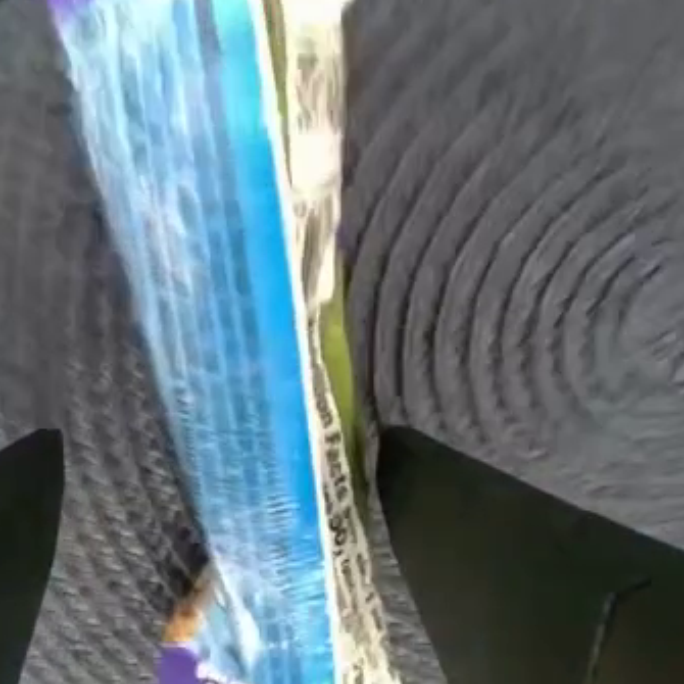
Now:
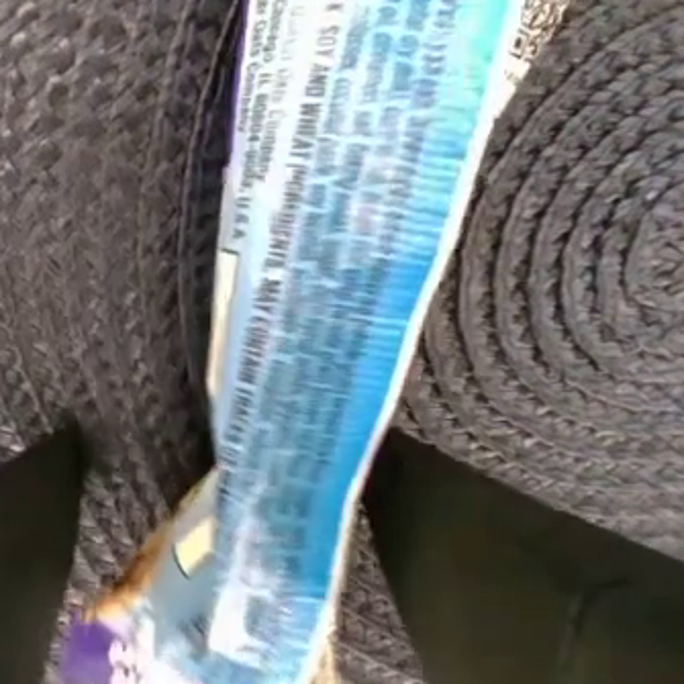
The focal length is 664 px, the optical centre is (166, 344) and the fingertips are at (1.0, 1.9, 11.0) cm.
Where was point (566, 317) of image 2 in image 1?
[565, 373]
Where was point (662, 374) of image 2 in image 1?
[644, 428]
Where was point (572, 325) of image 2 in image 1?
[571, 379]
